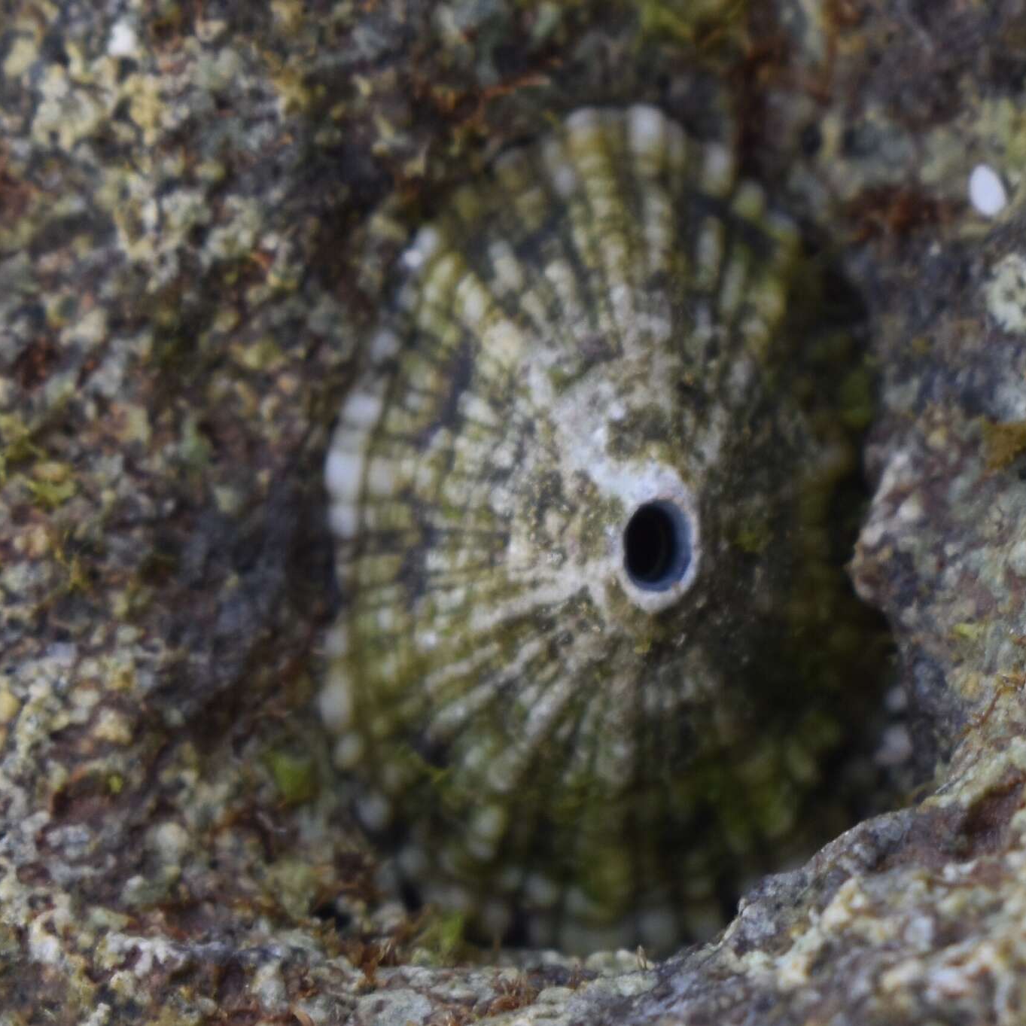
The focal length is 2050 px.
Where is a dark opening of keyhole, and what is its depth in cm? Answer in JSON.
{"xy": [657, 546], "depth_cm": 7.4}
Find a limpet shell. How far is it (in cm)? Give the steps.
Position in the image: (597, 544)
Endpoints: (585, 945), (616, 113)
Size in the image = sqrt((616 - 585)^2 + (945 - 113)^2) = 833 px
Actual size: about 3.1 cm
Distance from the camera = focal length * actual size / size in the image = 2050 * 3.1 / 833 = 7.6 cm
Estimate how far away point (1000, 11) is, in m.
0.072
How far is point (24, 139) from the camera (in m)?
0.070
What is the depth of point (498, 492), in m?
0.074
